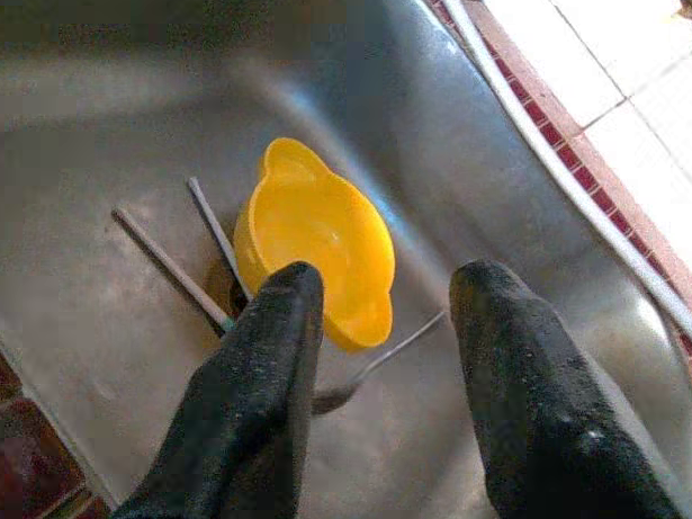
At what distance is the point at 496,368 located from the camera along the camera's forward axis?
72 mm

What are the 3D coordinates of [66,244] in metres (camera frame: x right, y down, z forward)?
(-0.138, -0.007, 0.222)

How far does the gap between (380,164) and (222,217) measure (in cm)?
12.9

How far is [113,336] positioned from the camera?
214mm

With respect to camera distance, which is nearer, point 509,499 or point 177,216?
point 509,499

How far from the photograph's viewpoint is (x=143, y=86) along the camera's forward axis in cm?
28.7

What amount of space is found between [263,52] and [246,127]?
0.194ft

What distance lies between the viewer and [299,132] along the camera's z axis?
0.346 m

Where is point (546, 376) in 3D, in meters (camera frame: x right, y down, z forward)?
(0.027, 0.016, 0.061)

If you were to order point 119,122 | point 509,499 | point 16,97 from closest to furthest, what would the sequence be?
point 509,499
point 16,97
point 119,122

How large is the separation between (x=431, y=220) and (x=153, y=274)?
0.197m

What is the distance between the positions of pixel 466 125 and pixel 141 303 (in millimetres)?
229

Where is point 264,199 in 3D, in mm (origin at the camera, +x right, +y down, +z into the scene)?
(-48, -35, 266)

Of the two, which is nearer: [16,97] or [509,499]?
[509,499]

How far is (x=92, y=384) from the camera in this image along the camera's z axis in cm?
19.9

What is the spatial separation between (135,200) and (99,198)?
0.061ft

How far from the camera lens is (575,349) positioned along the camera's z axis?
0.217 feet

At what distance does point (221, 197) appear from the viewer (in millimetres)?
289

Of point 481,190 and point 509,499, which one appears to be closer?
point 509,499

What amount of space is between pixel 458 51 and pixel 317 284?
253 millimetres

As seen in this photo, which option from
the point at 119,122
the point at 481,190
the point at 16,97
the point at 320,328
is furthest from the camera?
the point at 481,190

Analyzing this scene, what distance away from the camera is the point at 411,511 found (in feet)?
0.872

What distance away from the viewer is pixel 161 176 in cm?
27.2
